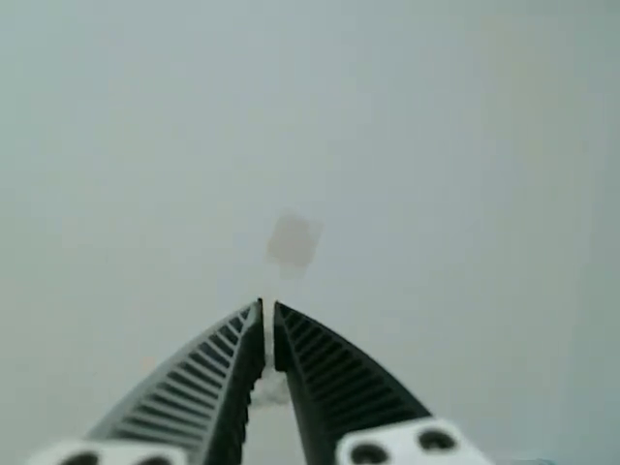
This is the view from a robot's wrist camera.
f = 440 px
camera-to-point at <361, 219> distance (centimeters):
43
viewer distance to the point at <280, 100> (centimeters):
40
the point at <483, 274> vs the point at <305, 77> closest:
point at <305, 77>
